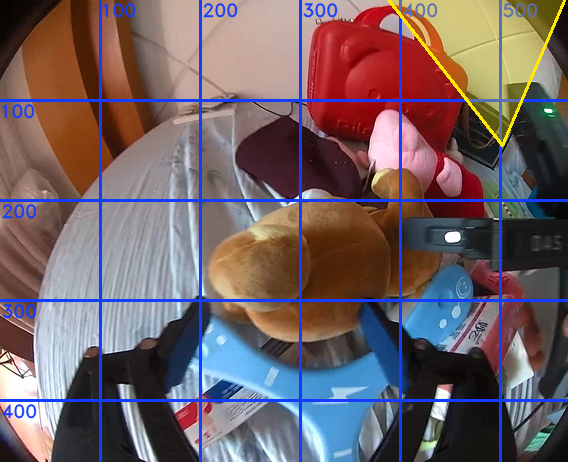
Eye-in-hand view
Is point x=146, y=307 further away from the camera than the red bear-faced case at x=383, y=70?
no
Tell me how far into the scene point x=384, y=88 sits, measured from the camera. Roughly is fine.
261 mm, roughly.
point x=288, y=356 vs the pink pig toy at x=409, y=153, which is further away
The pink pig toy at x=409, y=153, it's more distant.
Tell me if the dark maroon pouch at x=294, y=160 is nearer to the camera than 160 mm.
no
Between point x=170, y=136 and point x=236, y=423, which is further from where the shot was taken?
Probably point x=170, y=136.
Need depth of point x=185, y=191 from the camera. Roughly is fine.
Close to 304 mm.
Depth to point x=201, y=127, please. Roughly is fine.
Roughly 421 mm.
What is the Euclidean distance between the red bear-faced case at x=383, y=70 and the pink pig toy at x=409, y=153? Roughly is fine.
168 mm or so.
